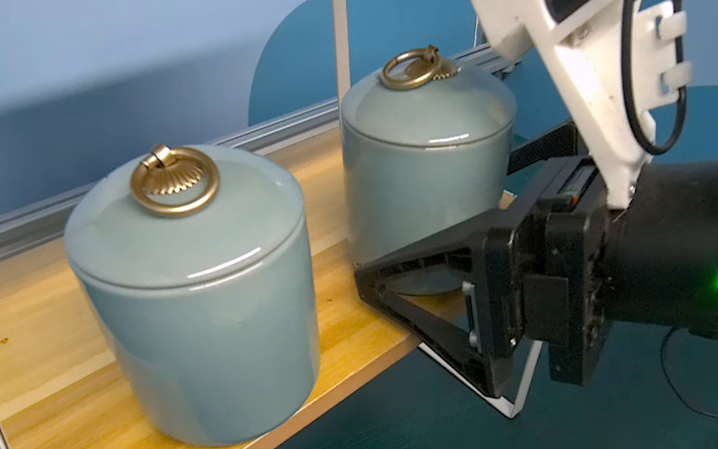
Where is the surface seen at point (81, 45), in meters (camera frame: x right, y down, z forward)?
(-0.251, -0.144, 0.497)

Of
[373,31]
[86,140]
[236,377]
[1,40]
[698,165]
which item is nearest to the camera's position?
[236,377]

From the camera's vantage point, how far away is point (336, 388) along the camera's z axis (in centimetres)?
19.7

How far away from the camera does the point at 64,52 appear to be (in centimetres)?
48.9

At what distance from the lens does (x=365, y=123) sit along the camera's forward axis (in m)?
0.210

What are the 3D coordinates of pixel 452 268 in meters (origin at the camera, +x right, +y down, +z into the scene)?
(0.034, 0.017, 0.187)

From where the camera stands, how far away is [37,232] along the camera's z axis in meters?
0.457

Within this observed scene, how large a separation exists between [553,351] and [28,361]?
222mm

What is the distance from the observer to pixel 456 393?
15.10 inches

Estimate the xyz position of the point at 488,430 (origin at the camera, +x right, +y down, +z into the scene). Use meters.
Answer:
(0.097, 0.146, 0.356)

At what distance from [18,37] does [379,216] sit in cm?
40.7

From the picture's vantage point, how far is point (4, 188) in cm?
48.6

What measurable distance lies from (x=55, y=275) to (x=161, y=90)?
32.6 cm

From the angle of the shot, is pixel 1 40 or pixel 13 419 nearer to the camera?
pixel 13 419

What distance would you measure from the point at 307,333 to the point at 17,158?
0.442 metres

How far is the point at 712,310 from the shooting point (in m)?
0.159

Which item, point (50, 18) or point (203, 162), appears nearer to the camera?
point (203, 162)

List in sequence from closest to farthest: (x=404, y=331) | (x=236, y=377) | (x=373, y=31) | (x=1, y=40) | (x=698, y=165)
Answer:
(x=236, y=377), (x=698, y=165), (x=404, y=331), (x=1, y=40), (x=373, y=31)

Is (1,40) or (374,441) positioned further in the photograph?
(1,40)

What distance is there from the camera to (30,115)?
485 mm

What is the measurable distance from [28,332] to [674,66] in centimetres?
27.8

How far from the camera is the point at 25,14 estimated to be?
0.464 meters

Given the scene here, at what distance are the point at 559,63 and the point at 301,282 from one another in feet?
0.336
